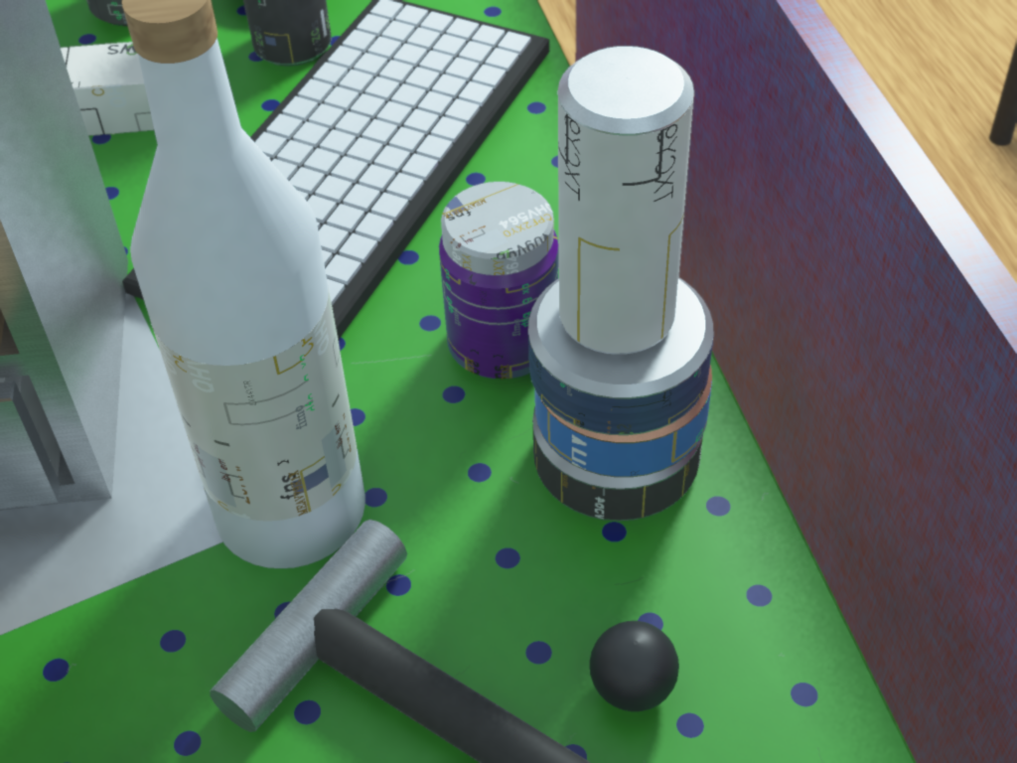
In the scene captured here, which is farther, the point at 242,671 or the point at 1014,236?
the point at 1014,236

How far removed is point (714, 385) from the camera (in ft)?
2.558

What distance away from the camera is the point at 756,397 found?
3.234 ft

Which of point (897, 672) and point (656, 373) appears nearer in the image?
point (656, 373)

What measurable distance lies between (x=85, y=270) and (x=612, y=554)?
0.302 m

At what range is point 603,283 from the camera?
0.618m

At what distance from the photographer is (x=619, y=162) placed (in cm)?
56.6

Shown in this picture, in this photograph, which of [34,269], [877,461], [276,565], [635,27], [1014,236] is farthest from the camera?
[1014,236]

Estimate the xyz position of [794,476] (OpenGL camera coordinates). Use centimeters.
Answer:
(18.5, -6.1, -94.6)

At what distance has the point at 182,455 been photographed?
0.759 metres

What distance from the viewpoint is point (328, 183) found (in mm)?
869

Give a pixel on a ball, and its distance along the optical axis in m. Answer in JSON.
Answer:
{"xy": [634, 666], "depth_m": 0.629}

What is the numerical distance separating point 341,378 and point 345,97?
318mm

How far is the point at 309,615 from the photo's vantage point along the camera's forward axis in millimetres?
663

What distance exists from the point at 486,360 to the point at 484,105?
0.218 metres

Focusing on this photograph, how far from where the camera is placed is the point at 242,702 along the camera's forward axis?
638 mm

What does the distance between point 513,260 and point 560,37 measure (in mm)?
1352

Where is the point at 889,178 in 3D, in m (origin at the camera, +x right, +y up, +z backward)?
(0.185, 0.099, -0.710)

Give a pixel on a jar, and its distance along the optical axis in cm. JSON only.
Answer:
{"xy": [495, 274], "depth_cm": 72.3}
